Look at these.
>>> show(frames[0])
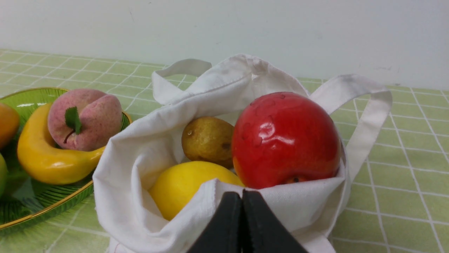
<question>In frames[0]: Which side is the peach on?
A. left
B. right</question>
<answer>A. left</answer>
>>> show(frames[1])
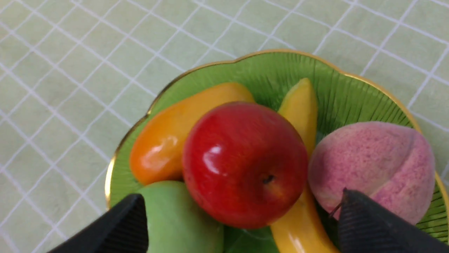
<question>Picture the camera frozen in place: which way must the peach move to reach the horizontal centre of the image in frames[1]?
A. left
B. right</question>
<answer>A. left</answer>
